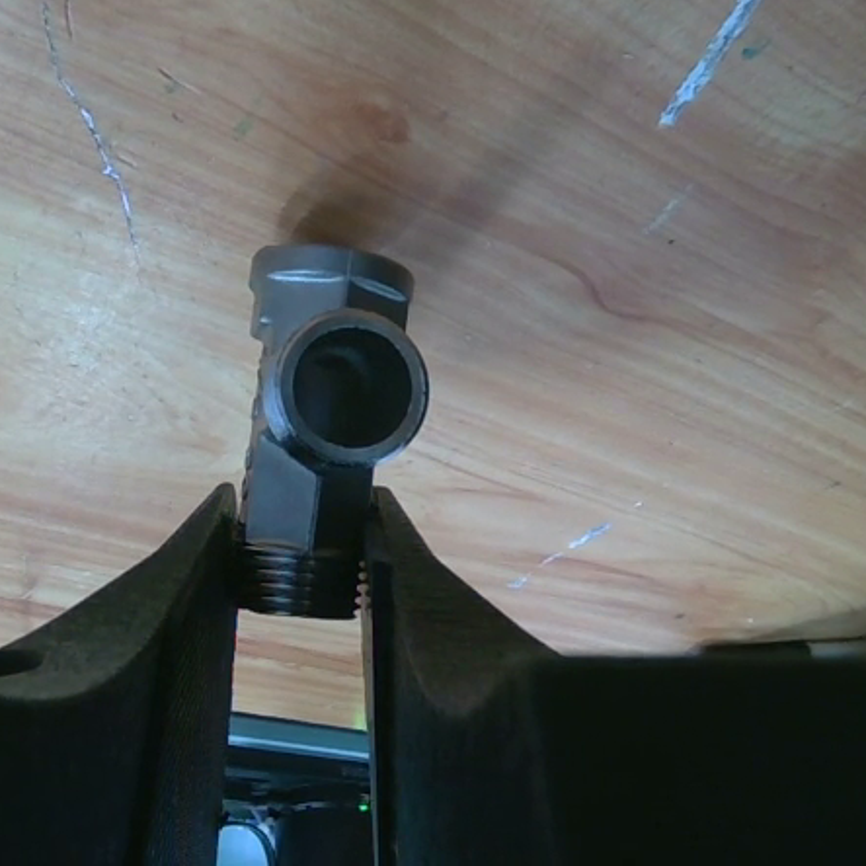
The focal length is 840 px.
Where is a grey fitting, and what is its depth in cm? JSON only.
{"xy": [344, 373], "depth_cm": 11.7}
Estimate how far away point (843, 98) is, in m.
0.122
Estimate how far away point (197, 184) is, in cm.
13.2
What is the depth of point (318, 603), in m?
0.127
